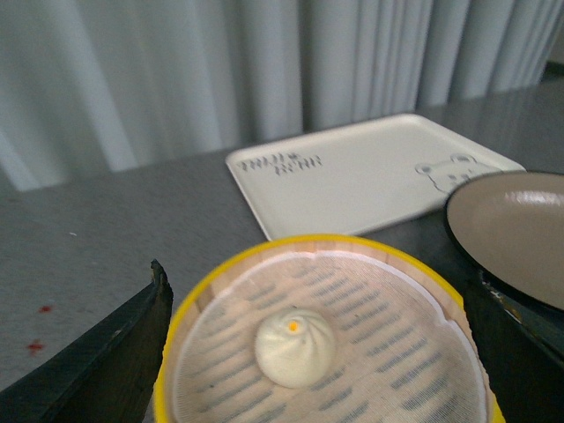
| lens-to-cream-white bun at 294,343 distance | 24 cm |
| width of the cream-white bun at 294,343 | 6 cm |
